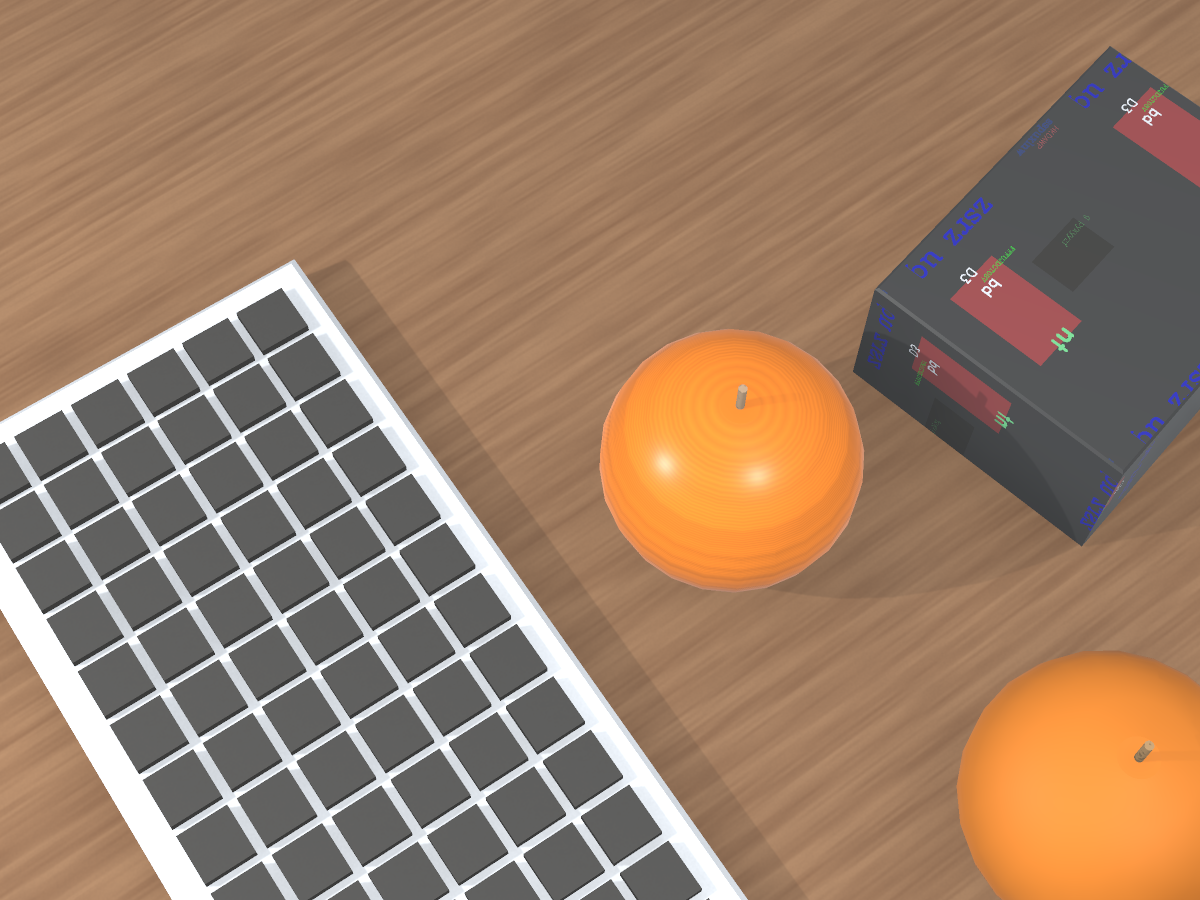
**Question:** Tell me the distance from the camera to the box near (x=1059, y=302). Answer in centimeters. Tell me briefly.
**Answer:** Close to 59.7 centimeters.

**Question:** Is the surface at (x=1121, y=886) nearer to the point the photo was taken from than the surface at (x=987, y=207)?
**Answer:** yes

**Question:** Is the surface at (x=290, y=68) at a shallower depth than the surface at (x=85, y=664)?
**Answer:** no

**Question:** What's the depth of the surface at (x=497, y=659) in this frame, in centimeters? Answer in a sentence.
**Answer:** It's 58.6 centimeters away.

**Question:** How far away from the viewer does the surface at (x=852, y=385) sit, in centimeters? Tell me briefly.
**Answer:** Somewhere near 64.4 centimeters.

**Question:** What is the distance between the camera and the surface at (x=1029, y=726), in centimeters? Tell me briefly.
**Answer:** Maybe 53.1 centimeters.

